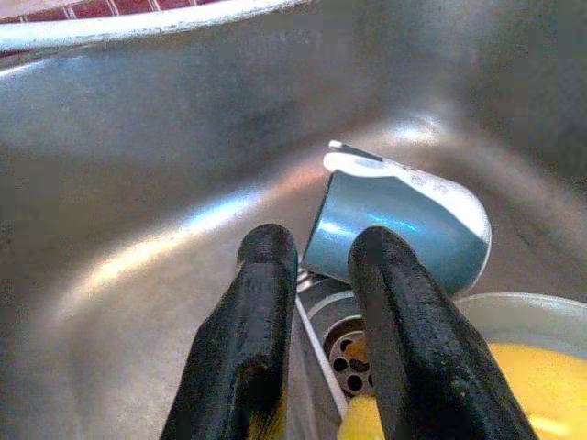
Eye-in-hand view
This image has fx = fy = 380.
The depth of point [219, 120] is 22.9 centimetres.
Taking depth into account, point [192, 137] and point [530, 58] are 22.8 centimetres apart.
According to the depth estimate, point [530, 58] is 24.8 centimetres from the camera.
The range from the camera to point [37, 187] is 18.9 centimetres.
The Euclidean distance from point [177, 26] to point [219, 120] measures 6.4 centimetres.
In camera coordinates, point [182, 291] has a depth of 25.0 centimetres.
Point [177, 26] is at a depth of 17.3 centimetres.
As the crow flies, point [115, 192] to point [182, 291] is 7.8 centimetres.
